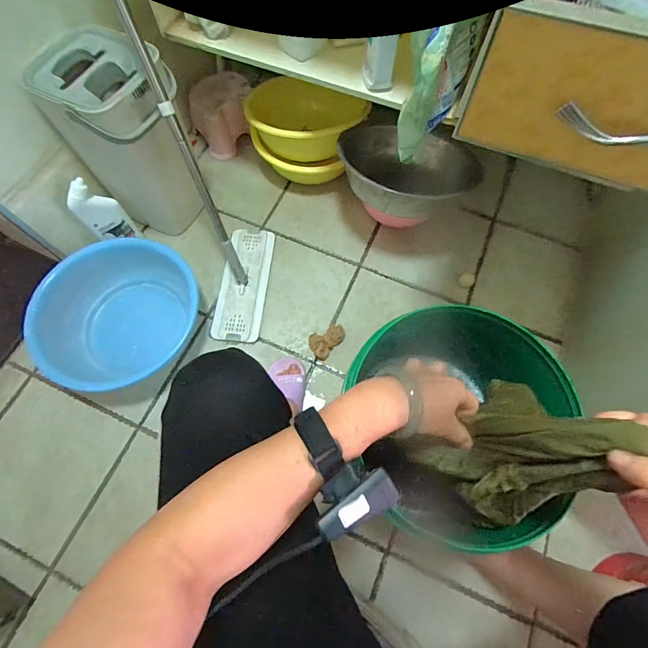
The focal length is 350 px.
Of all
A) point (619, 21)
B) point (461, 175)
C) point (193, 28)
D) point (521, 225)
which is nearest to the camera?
point (619, 21)

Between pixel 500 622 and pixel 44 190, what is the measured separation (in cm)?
130.5

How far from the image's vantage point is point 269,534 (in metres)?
0.267

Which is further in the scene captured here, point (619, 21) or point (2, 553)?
point (2, 553)

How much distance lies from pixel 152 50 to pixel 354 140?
0.449 m

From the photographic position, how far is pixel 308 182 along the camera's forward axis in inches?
41.42

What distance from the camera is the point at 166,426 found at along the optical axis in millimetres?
331

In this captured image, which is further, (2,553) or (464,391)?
(2,553)

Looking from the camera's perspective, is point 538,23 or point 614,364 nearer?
point 538,23

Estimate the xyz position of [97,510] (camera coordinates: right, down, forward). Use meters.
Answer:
(-0.478, 0.392, 0.730)

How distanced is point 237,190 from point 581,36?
90.1 cm

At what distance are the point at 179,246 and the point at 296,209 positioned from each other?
36.1 centimetres

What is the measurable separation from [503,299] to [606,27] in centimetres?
69.6

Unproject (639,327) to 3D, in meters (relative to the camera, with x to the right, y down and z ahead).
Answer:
(0.575, 0.007, 0.632)

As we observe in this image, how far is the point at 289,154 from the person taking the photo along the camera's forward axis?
99.6 cm

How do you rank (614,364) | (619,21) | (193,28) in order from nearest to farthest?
1. (619,21)
2. (614,364)
3. (193,28)

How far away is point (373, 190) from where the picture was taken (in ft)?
2.516

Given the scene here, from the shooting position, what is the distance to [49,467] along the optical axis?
0.761 metres

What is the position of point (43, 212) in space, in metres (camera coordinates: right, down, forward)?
(-0.661, -0.264, 0.817)

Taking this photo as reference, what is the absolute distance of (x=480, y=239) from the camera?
992 mm

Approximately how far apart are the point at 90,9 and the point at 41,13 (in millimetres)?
103

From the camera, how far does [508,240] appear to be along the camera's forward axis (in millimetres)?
989

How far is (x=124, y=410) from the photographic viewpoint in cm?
80.6
